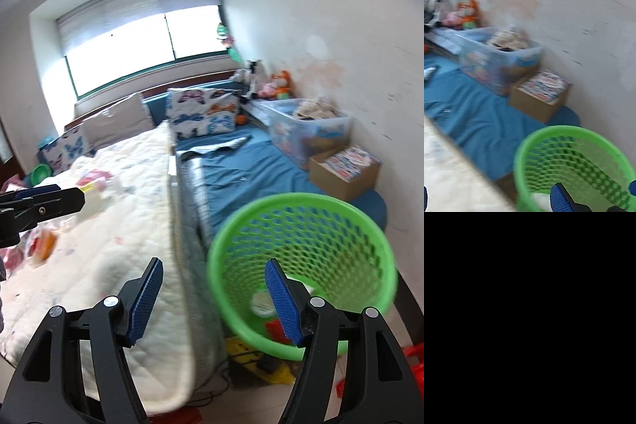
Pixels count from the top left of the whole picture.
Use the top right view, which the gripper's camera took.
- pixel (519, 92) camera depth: 88.0 cm
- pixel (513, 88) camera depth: 89.0 cm
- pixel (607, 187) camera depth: 43.1 cm
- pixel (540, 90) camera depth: 96.3 cm
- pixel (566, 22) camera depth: 92.8 cm
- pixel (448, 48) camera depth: 122.0 cm
